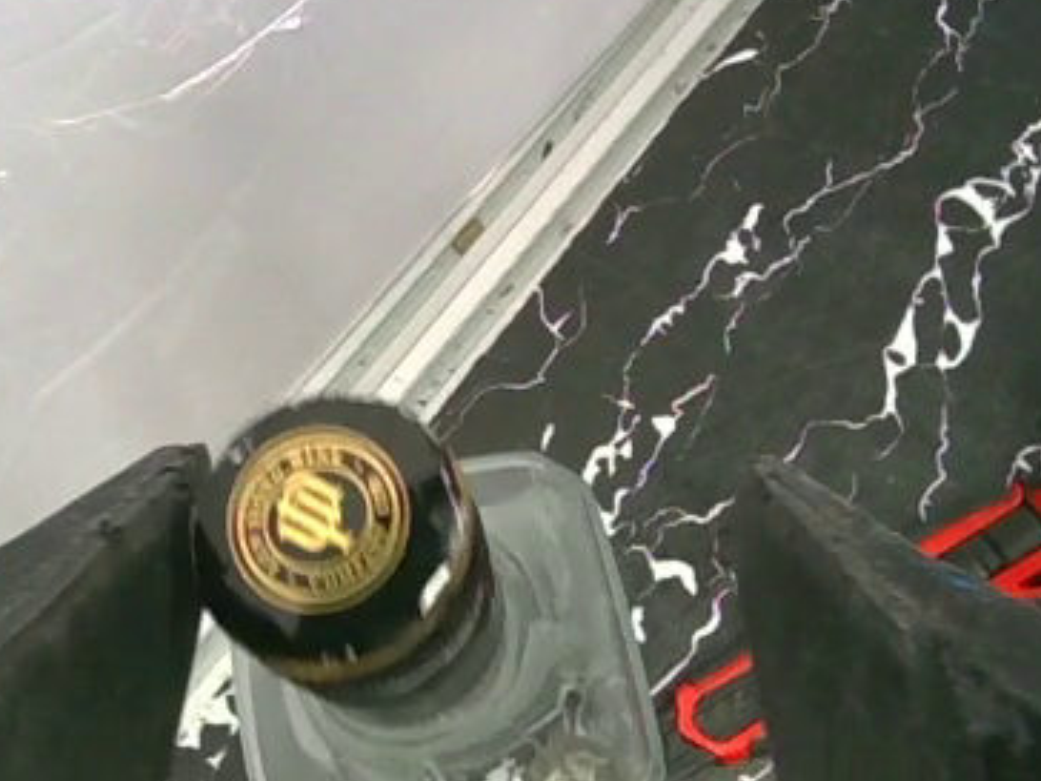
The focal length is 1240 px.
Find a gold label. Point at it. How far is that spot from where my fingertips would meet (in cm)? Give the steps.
Where the fingertips would meet: pixel (467, 483), depth ≈ 14.9 cm
Gold label: pixel (318, 493), depth ≈ 12.0 cm
Forward = object depth - fingertip depth = 12.0 - 14.9 = -2.9 cm
Right of the fingertips ≈ -1.4 cm
Down from the fingertips ≈ -0.2 cm
Straight-line distance = √(forward² + right² + down²) = √((-2.9)² + (-1.4)² + (-0.2)²) = 3.2 cm
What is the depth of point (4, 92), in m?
0.271
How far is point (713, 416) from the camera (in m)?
0.417
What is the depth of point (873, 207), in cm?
44.4
